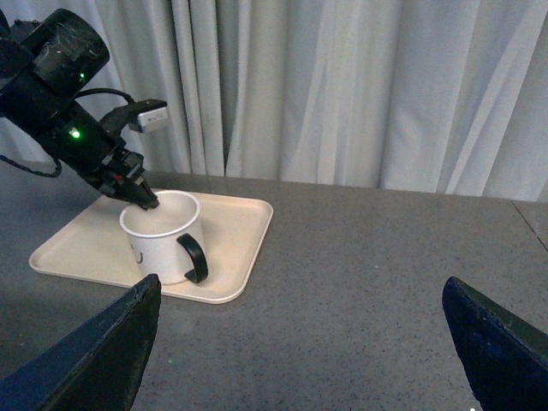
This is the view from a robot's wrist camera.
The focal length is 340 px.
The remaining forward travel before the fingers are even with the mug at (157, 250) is 24 centimetres.
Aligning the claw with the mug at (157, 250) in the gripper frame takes 14 centimetres left and 17 centimetres down.
